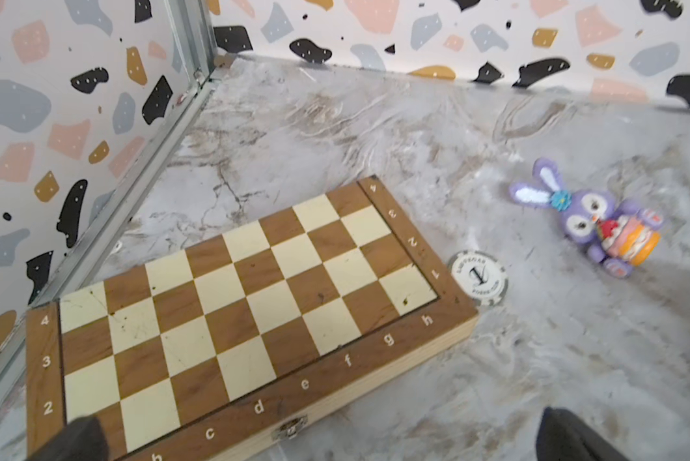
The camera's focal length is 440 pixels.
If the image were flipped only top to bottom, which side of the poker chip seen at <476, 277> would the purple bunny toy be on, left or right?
right
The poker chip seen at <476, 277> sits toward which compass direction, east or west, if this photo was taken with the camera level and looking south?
west
